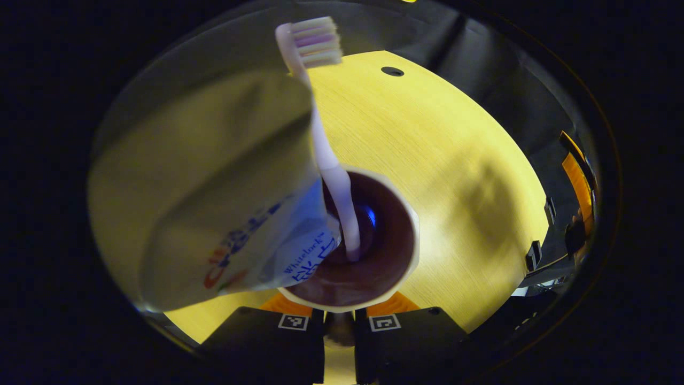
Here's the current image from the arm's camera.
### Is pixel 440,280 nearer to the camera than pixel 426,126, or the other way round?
Pixel 440,280

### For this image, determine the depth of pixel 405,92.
0.258 metres

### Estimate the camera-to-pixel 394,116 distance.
0.241 metres

